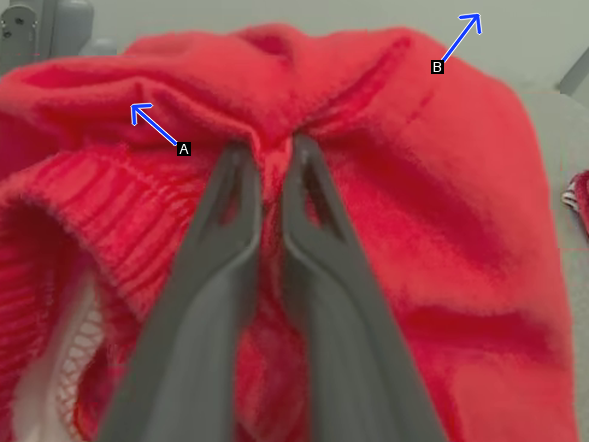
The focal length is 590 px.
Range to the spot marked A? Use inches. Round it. 4
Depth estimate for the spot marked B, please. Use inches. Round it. 35
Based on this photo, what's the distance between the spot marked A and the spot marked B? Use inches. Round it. 35
